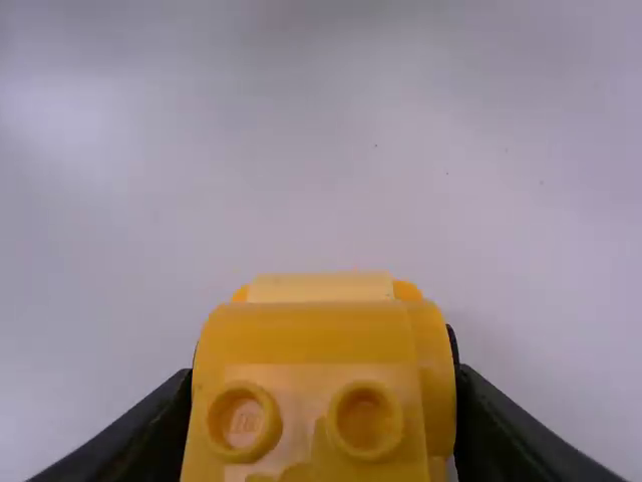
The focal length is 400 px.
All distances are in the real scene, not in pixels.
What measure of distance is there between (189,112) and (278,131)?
1.75 inches

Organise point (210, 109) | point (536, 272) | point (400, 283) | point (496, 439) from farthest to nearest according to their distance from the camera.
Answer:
point (210, 109), point (536, 272), point (400, 283), point (496, 439)

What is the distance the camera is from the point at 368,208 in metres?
0.14

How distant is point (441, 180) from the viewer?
0.479ft

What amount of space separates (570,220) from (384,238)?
63 mm

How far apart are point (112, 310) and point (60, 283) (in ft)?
0.08

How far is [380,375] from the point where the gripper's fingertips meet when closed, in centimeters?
2.9

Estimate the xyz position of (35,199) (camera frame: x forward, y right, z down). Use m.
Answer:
(0.157, -0.115, -0.019)

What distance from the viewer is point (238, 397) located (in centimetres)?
7.1

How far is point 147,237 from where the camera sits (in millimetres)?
143

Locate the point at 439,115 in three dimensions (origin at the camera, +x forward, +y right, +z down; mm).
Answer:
(164, 49, -54)

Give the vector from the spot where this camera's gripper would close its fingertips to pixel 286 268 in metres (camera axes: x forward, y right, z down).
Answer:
(0.037, -0.013, -0.027)

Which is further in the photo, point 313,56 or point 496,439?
point 313,56

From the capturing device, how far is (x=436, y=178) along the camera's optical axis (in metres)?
0.15

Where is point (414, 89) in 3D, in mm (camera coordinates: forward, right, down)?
(174, 41, -69)

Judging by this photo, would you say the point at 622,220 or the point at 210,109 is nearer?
the point at 622,220

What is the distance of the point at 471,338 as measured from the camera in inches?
4.51

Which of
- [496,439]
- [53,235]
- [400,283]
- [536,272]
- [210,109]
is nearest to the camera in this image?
[496,439]

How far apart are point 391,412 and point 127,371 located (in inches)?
3.42

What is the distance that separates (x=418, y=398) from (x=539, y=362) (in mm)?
60

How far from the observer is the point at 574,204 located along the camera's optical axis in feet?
0.45

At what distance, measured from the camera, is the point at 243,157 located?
0.16 m

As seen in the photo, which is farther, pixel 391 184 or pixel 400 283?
pixel 391 184

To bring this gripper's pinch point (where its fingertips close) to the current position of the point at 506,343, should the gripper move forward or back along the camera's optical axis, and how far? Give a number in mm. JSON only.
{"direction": "forward", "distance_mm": 18}

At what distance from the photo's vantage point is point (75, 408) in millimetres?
113

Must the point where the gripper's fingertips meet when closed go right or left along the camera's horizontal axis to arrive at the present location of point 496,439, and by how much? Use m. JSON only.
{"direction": "right", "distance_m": 0.027}

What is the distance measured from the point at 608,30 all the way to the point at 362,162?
14.3 cm
